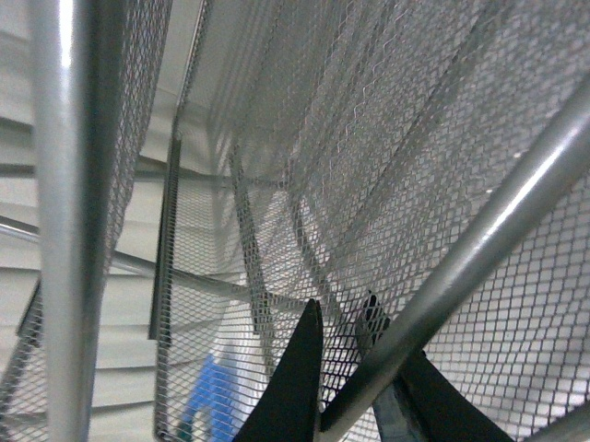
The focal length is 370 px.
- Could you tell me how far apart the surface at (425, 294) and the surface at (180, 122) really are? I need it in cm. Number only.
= 40.0
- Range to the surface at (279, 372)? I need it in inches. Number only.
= 2.8
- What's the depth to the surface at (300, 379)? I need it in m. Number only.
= 0.068
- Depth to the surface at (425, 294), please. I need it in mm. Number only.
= 68
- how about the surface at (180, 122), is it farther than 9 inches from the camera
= Yes.
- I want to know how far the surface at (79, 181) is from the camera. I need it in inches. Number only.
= 2.6
